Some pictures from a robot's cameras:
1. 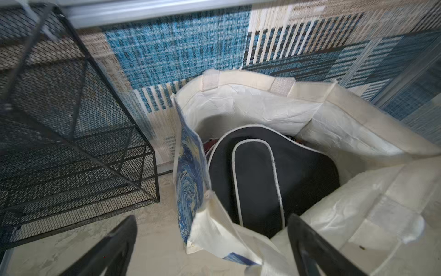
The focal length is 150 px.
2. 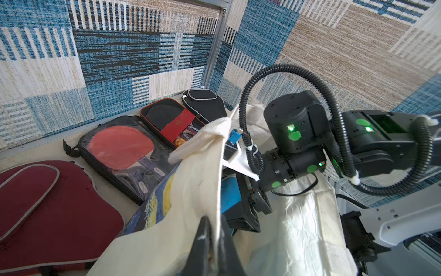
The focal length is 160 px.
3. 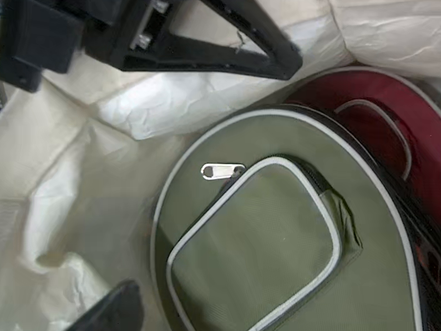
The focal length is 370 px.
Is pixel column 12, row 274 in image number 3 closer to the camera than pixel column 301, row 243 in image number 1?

nope

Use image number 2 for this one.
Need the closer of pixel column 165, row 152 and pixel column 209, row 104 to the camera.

pixel column 165, row 152

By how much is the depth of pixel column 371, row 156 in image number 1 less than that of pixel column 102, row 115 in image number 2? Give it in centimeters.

28.8

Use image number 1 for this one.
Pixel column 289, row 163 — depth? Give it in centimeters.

26.8

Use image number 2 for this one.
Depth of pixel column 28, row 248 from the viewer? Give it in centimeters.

25.1

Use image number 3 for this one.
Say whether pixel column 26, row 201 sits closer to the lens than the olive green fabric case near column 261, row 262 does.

yep

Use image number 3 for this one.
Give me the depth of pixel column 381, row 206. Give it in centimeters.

21.9

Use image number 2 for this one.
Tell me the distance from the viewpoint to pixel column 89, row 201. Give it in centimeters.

31.7

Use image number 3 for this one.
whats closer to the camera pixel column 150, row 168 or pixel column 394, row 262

pixel column 394, row 262

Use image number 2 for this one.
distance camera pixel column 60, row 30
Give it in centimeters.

32.9

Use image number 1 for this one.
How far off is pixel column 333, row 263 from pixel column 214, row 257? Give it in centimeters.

34.2

